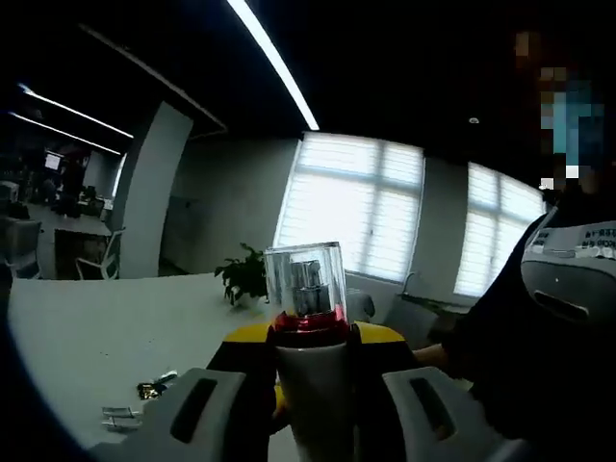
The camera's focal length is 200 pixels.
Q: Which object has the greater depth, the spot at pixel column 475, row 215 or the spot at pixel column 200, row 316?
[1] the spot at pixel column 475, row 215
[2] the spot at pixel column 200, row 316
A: 1
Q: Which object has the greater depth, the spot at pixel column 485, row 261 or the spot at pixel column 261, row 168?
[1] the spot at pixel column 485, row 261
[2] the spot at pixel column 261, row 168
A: 2
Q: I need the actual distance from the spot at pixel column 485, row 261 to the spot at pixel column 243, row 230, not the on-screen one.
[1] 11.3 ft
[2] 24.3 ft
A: 1
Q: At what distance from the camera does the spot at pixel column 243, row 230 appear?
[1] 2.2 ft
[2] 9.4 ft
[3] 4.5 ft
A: 2
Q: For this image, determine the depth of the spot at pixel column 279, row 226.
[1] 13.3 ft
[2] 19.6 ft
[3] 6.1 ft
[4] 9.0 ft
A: 4
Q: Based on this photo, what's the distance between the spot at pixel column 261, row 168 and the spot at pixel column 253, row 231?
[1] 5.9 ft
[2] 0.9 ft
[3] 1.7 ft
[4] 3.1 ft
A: 4
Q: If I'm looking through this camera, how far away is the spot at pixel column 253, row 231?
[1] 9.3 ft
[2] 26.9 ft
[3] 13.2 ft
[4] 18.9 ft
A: 1
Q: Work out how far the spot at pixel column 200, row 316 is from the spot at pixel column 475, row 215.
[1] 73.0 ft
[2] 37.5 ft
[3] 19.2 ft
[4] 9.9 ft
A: 4
